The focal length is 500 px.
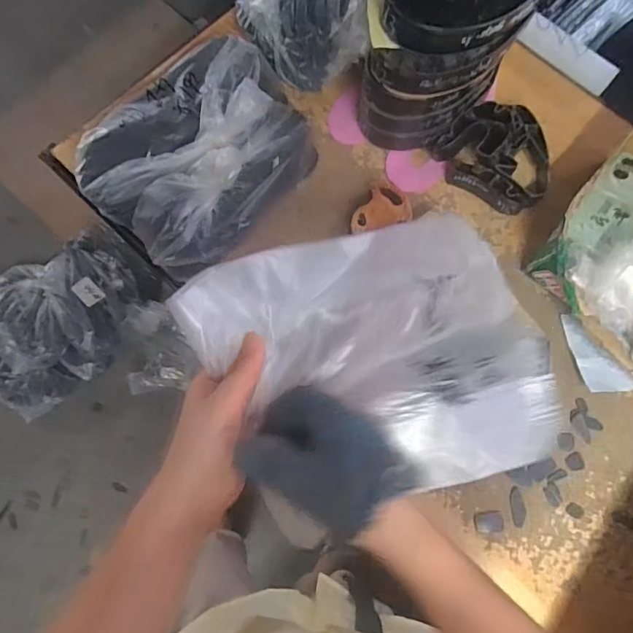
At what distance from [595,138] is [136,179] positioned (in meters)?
0.594

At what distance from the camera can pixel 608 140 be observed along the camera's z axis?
65.7 cm

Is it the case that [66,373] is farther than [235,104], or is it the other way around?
[66,373]

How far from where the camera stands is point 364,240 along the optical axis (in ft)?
1.403

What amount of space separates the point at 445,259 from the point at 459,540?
1.075ft

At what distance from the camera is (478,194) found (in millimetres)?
647

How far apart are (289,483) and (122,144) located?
0.472 metres

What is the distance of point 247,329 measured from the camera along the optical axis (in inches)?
13.08

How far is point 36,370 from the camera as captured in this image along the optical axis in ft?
4.087

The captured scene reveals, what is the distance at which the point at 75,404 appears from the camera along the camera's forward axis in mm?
1274

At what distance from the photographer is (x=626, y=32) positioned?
1010mm

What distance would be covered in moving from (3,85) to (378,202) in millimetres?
1612

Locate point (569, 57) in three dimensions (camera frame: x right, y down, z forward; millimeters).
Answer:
(353, -361, 693)

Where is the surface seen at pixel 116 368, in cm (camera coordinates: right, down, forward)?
(-51.6, 13.4, 128.0)

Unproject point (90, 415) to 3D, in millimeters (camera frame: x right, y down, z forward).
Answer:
(-584, 255, 1285)

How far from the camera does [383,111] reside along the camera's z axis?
61.1 cm

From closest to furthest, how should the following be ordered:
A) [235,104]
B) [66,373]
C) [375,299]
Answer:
1. [375,299]
2. [235,104]
3. [66,373]

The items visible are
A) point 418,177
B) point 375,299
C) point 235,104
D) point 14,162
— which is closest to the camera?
point 375,299

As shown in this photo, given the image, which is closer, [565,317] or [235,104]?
[235,104]

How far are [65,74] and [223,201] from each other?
4.669 feet

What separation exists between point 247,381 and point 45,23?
5.930ft

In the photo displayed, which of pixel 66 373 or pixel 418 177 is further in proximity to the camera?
pixel 66 373

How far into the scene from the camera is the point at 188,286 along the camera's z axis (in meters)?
0.320
